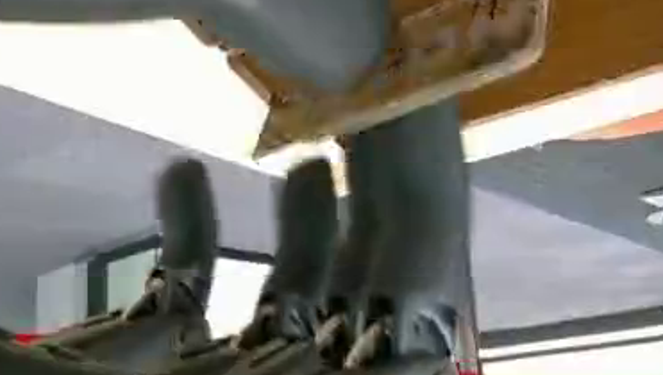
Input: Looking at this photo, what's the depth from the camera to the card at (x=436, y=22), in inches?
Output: 4.9in
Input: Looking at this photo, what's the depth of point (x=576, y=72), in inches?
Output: 5.6in
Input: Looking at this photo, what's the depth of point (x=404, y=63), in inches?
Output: 4.8in
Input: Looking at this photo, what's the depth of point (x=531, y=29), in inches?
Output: 4.2in
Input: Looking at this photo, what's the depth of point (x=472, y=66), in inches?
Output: 4.3in
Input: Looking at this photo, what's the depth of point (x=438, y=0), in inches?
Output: 5.1in
